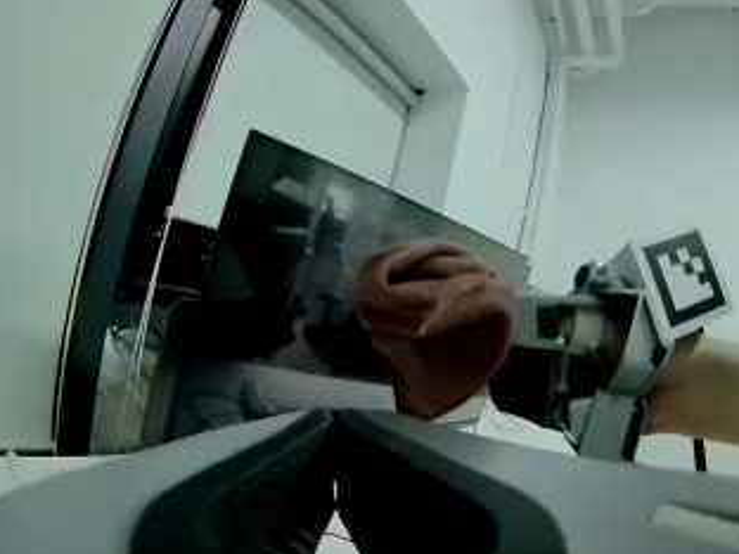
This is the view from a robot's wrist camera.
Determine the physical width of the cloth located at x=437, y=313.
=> About 0.093 meters
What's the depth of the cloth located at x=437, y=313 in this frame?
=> About 0.208 meters
